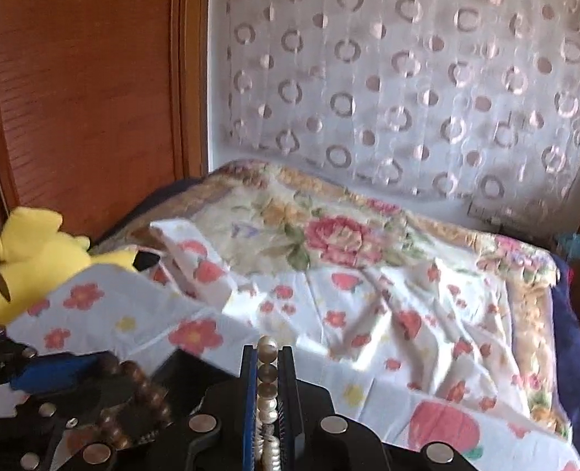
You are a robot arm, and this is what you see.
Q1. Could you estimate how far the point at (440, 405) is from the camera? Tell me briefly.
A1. About 0.280 m.

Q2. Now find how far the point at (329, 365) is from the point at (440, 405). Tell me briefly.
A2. Around 0.122 m.

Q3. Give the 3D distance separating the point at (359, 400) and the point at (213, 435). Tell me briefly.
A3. Roughly 0.256 m in a straight line.

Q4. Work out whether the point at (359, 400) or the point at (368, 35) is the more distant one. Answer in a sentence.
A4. The point at (368, 35) is further away.

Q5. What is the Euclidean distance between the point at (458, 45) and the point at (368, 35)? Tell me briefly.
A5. Approximately 0.487 m.

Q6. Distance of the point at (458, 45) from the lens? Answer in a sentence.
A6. The camera is 1.431 m from the point at (458, 45).

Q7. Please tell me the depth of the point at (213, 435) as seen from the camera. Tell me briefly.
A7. Estimated at 0.069 m.

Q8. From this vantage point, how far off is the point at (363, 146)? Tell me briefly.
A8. About 1.922 m from the camera.

